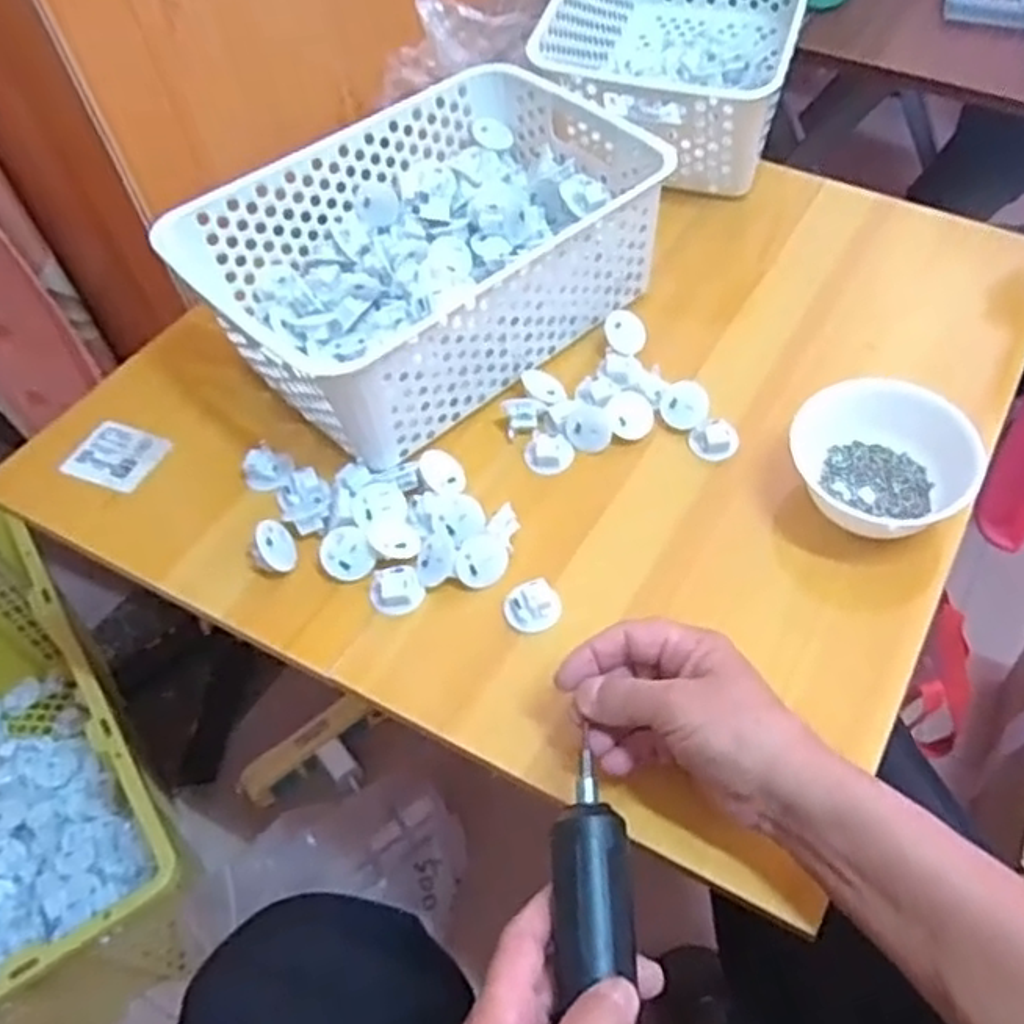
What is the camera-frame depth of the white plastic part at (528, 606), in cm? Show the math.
Edge pixels: (502, 606), (562, 606)
True size across the view: about 3.6 cm
Apparent size = 562 - 502 = 60 px
Focal length: about 890 px
Distance = focal length * true size / apparent size = 890 * 3.6 / 60 = 53.4 cm
